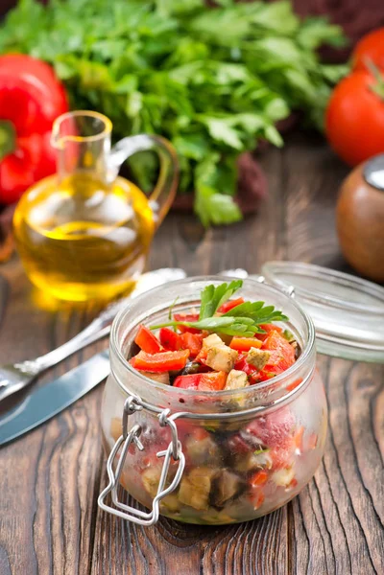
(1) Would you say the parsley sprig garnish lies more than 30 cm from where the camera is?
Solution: yes
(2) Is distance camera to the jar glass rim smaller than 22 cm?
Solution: no
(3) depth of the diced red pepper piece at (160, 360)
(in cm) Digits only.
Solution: 56.3
